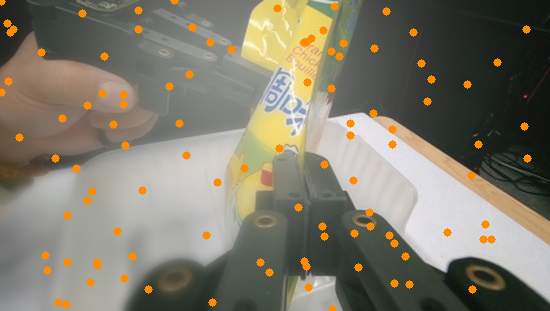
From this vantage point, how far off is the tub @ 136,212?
Approximately 26.8cm.

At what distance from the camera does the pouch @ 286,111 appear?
Approximately 10.8cm.

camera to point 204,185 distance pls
Approximately 28.3cm.

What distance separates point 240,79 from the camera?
Approximately 15.8cm.

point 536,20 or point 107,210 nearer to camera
Point 107,210.

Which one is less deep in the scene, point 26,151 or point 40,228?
Point 26,151.

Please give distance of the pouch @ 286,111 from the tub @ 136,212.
Approximately 22.2cm.

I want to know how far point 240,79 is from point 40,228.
Approximately 26.2cm.

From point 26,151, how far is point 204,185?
Approximately 13.9cm.

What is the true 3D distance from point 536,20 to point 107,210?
Approximately 116.3cm.

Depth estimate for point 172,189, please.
Approximately 27.1cm.

